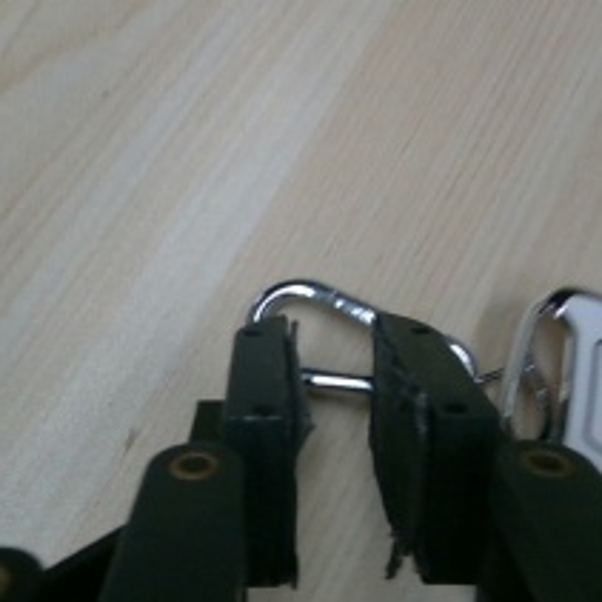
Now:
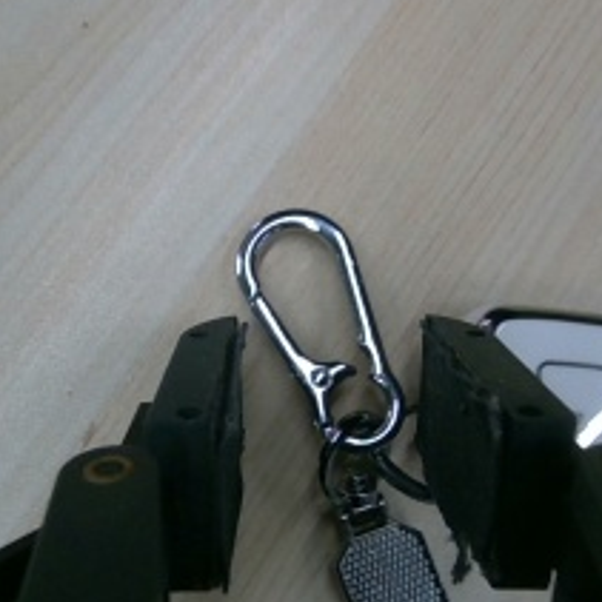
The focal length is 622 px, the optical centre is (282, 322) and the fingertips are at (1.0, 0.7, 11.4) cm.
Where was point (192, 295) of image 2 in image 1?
[214, 309]
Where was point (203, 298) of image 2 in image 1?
[223, 311]
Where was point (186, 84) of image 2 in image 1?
[194, 132]
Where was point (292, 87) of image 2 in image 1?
[285, 126]
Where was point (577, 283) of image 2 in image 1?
[558, 268]
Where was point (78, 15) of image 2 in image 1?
[99, 86]
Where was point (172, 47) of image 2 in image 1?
[180, 103]
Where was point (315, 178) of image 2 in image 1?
[312, 200]
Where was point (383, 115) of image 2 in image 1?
[366, 142]
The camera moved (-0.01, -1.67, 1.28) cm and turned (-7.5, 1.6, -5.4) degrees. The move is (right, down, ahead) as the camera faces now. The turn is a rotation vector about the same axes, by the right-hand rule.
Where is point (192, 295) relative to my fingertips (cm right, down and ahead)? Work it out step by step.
Same point in image 1: (214, 309)
Lens distortion: small
Without the rotation = (214, 309) rotated by (7.5, -1.6, 5.4) degrees = (201, 219)
Parallax in y = 219 - 295 = -76 px
Pixels from centre = 219 - 322 = -103 px
Depth = (focal length · move down - pixels from centre · move ahead) / parallax = (622 · (-1.67) - (-103) · 1.28) / (-76) = (-1038.74 - (-131.84)) / (-76) = -906.9 / (-76) = 11.9 cm
Right of the camera = (x - centre x) · depth / focal length = (192 - 282) · 11.9 / 622 = -1.7 cm
Down from the camera = (y - centre y) · depth / focal length = (295 - 322) · 11.9 / 622 = -0.5 cm
Offset = (right, down, depth) - fingertips = (-1.7, -0.5, 11.9) - (1.0, 0.7, 11.4) = (-2.7, -1.2, 0.5) cm
If I closed now, would that point be between the fingertips? maybe
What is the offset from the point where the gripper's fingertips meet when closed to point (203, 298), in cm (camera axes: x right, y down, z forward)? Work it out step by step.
Same point in image 1: (223, 311)
Lens distortion: small
Without the rotation = (223, 311) rotated by (7.5, -1.6, 5.4) degrees = (210, 222)
Parallax in y = 222 - 298 = -76 px
Pixels from centre = 222 - 322 = -100 px
Depth = (focal length · move down - pixels from centre · move ahead) / parallax = (622 · (-1.67) - (-100) · 1.28) / (-76) = (-1038.74 - (-128)) / (-76) = -910.74 / (-76) = 12.0 cm
Right of the camera = (x - centre x) · depth / focal length = (203 - 282) · 12.0 / 622 = -1.5 cm
Down from the camera = (y - centre y) · depth / focal length = (298 - 322) · 12.0 / 622 = -0.5 cm
Offset = (right, down, depth) - fingertips = (-1.5, -0.5, 12.0) - (1.0, 0.7, 11.4) = (-2.5, -1.2, 0.6) cm
If I closed now, would that point be between the fingertips? maybe
